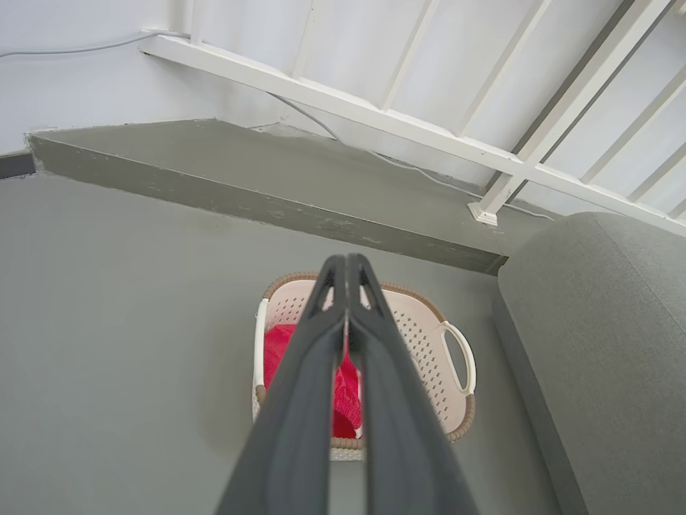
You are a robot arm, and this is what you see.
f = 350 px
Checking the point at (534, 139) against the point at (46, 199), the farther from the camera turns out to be the point at (534, 139).
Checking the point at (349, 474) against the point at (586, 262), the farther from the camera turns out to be the point at (586, 262).
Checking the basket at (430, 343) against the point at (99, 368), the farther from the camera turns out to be the basket at (430, 343).
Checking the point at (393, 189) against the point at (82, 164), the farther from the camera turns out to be the point at (393, 189).
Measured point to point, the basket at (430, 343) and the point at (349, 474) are 21 cm apart.
